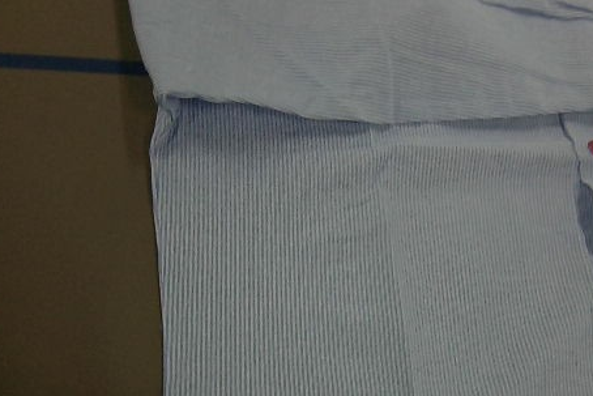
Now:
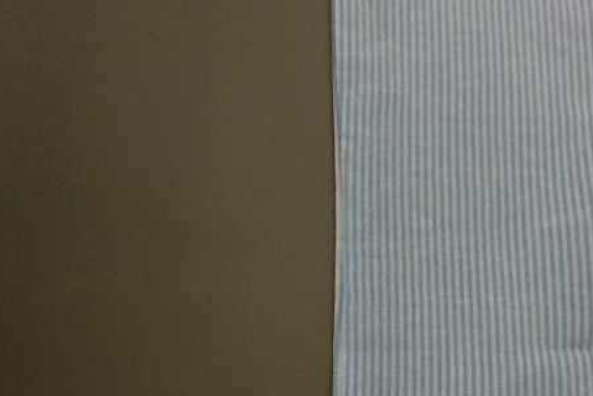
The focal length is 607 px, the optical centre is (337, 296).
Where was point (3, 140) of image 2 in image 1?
out of view
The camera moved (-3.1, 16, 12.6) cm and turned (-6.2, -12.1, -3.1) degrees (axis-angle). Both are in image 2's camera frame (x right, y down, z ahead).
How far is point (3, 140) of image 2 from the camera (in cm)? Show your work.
Match in image 1: out of view, so can't triangulate
Depth by eye ≈ 18.9 cm
